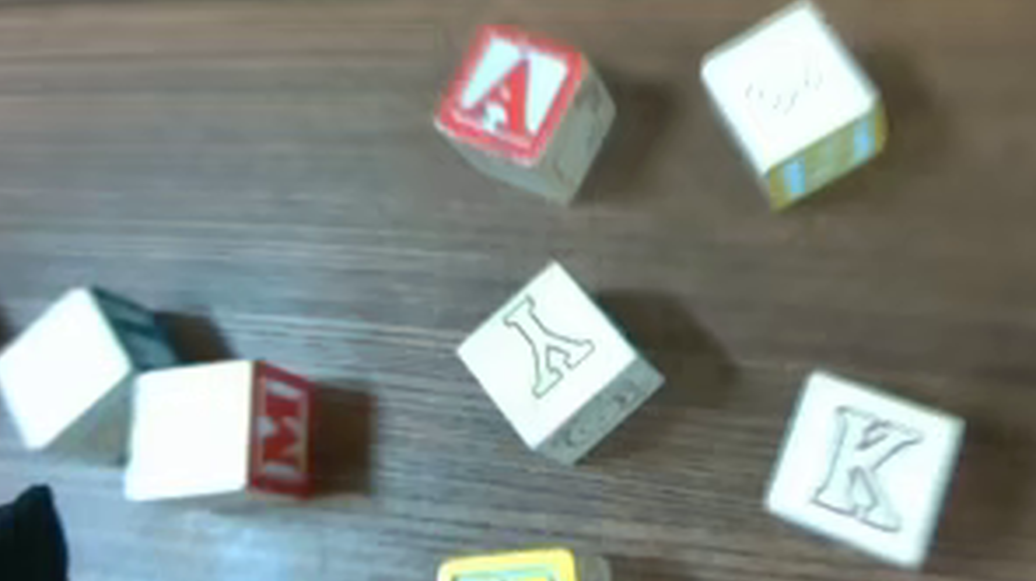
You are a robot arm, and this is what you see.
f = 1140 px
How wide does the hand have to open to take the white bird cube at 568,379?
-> 4 cm.
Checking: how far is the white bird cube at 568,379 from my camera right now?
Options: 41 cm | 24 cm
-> 24 cm
